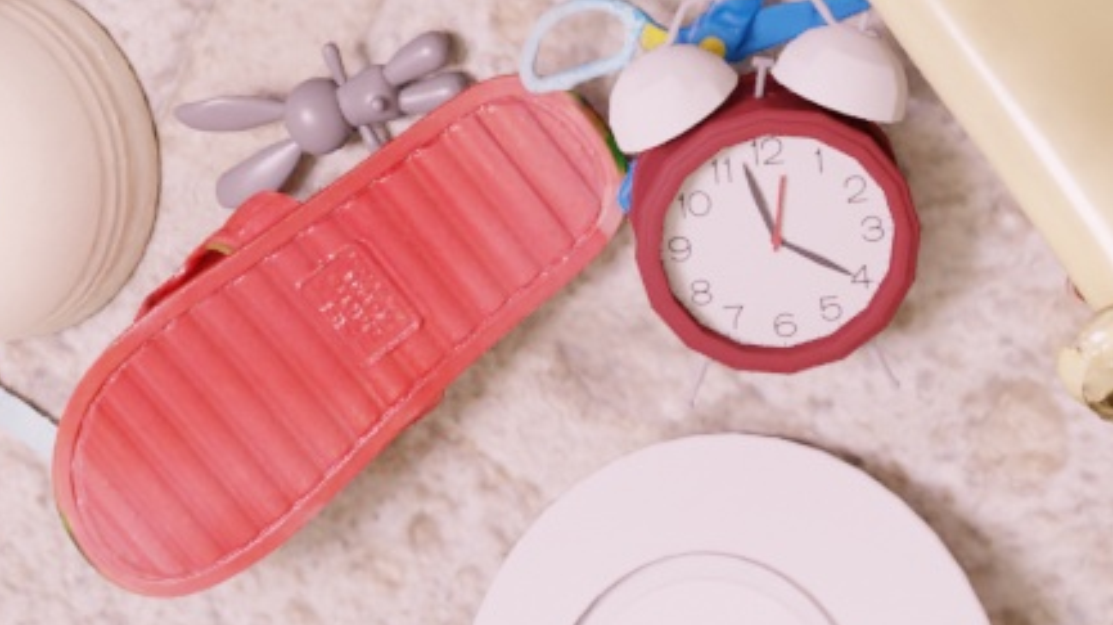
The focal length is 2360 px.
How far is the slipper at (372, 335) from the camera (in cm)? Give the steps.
Edges: (79, 553), (571, 96)
Actual size across the line of sight ≈ 24.4 cm
Apparent size = √((571 - 79)² + (553 - 96)²) = 672 px
Distance = focal length · actual size / apparent size = 2360 · 24.4 / 672 = 85.7 cm
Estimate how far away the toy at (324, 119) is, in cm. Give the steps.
Edges: (216, 190), (474, 82)
Actual size across the line of sight ≈ 10.3 cm
Apparent size = √((474 - 216)² + (190 - 82)²) = 280 px
Distance = focal length · actual size / apparent size = 2360 · 10.3 / 280 = 86.8 cm
